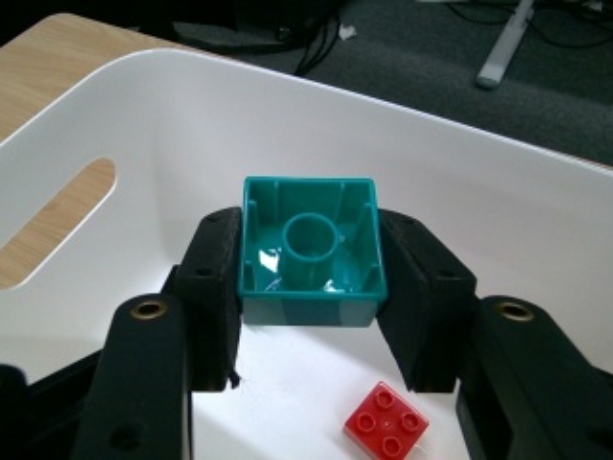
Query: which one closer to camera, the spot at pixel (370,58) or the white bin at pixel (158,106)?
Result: Between the spot at pixel (370,58) and the white bin at pixel (158,106), the one closer to the camera is the white bin at pixel (158,106).
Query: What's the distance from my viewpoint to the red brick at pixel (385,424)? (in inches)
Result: Relative to the camera, the red brick at pixel (385,424) sits at a depth of 8.7 inches.
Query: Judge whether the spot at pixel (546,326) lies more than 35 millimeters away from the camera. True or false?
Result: True
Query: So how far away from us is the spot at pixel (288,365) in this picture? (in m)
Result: The camera is separated from the spot at pixel (288,365) by 0.256 meters.
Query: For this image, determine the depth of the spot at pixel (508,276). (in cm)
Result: The z-distance from the camera to the spot at pixel (508,276) is 20.3 centimeters.
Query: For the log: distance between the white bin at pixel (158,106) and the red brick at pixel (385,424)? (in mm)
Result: Straight-line distance, the white bin at pixel (158,106) to the red brick at pixel (385,424): 208 millimeters.
